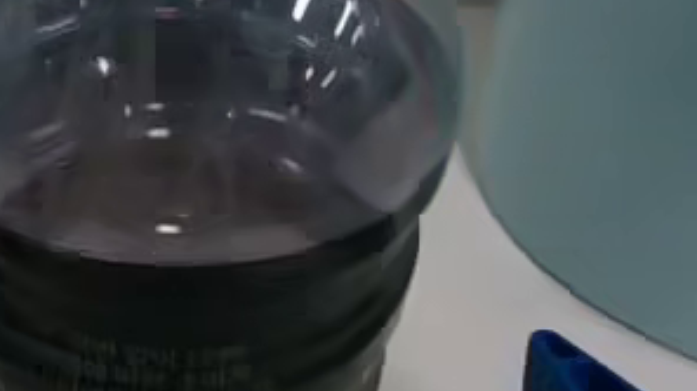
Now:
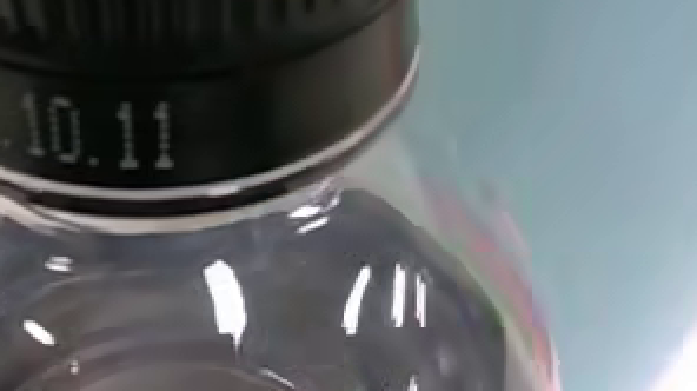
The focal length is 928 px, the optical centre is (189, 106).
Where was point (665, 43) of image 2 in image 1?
out of view
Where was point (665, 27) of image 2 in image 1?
out of view
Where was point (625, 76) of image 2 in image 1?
out of view
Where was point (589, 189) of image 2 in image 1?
out of view
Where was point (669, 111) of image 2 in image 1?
out of view
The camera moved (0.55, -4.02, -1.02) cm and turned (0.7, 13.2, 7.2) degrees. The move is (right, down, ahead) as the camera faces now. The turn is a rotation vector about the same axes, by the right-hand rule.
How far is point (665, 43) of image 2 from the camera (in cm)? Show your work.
Same point in image 1: out of view, so can't triangulate
Depth by eye ≈ 17.7 cm
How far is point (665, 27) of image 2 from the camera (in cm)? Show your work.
Same point in image 1: out of view, so can't triangulate
Depth by eye ≈ 17.5 cm
